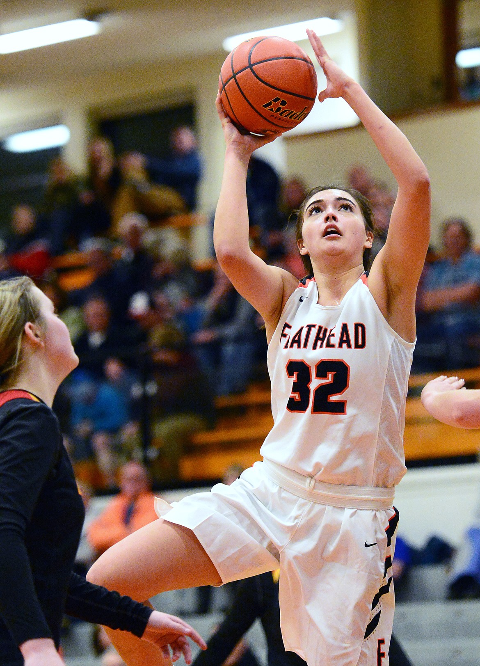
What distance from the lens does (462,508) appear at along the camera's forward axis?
13445 mm

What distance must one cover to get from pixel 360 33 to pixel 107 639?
11.2m

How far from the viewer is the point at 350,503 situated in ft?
17.4

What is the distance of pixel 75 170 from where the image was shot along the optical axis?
2509 centimetres

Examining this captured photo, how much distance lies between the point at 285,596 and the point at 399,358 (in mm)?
881

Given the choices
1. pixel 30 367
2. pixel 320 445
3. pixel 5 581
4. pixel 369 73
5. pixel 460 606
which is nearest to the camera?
pixel 5 581

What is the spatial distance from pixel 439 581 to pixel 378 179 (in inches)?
302

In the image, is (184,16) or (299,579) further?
(184,16)

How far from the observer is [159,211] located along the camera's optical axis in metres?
21.0

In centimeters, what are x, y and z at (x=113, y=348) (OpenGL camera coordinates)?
(-119, -14, -1531)

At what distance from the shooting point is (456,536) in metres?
13.3

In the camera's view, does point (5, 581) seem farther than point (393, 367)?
No

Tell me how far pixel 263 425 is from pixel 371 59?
7174mm

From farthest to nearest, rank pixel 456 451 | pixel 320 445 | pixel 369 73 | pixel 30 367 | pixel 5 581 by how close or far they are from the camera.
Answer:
pixel 369 73
pixel 456 451
pixel 320 445
pixel 30 367
pixel 5 581

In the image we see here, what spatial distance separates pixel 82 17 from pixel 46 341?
16.4 metres

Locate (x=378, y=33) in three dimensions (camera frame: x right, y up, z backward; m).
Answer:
(1.78, 3.84, -20.87)

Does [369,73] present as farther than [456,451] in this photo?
Yes

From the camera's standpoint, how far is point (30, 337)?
4523 millimetres

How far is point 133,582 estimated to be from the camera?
206 inches

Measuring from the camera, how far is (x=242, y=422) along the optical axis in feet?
48.5

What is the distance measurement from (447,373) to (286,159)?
7.64m

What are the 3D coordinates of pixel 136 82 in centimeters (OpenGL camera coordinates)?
(-159, 384, -2491)

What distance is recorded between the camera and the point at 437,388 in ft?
15.8
